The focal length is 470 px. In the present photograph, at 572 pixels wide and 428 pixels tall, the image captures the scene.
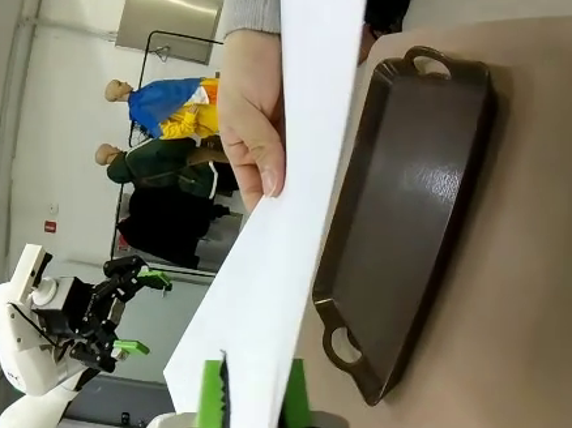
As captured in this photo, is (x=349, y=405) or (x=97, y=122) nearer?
(x=349, y=405)

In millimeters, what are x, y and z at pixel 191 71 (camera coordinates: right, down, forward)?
(-794, -1234, 3882)

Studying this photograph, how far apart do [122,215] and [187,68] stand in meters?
1.436

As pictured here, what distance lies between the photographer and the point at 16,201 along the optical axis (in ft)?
12.755

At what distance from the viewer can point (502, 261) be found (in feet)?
1.264

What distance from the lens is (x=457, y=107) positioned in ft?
1.530

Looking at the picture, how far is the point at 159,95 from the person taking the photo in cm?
318.3

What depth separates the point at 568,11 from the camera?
1.225 m

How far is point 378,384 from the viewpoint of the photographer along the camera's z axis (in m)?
0.521

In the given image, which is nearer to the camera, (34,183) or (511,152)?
(511,152)

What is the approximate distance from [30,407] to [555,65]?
36.23 inches

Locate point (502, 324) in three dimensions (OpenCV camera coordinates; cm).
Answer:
(18.6, 9.1, 36.9)

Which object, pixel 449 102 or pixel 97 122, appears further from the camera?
pixel 97 122

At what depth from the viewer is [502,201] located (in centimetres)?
40.0

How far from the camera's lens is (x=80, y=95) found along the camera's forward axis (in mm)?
3763

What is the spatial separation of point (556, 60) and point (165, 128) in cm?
305.5

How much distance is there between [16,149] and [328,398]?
4066 mm

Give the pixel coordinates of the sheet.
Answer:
(287,209)
